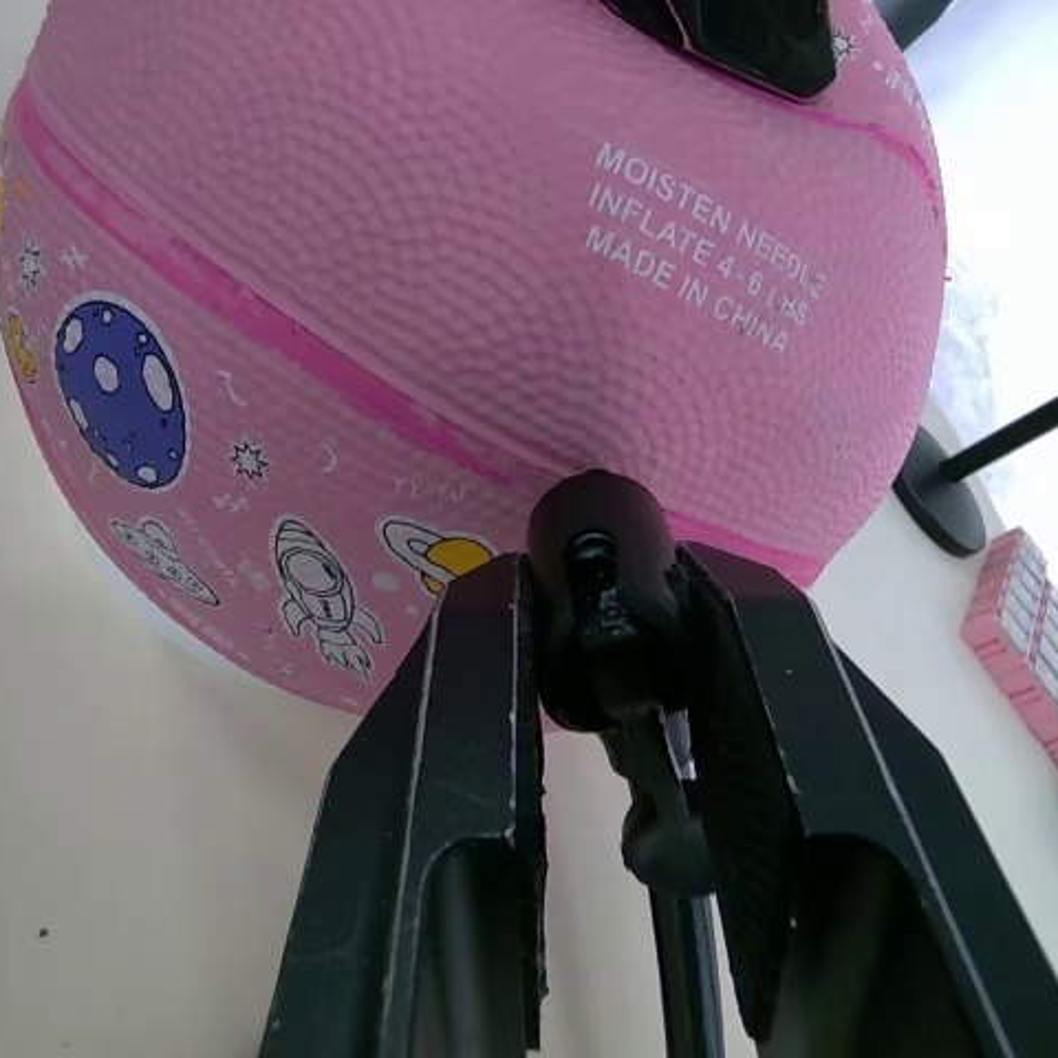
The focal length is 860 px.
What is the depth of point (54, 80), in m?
0.113
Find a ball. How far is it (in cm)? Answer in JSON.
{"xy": [351, 274], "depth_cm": 10.2}
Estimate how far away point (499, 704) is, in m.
0.069
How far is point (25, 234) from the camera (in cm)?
11.9
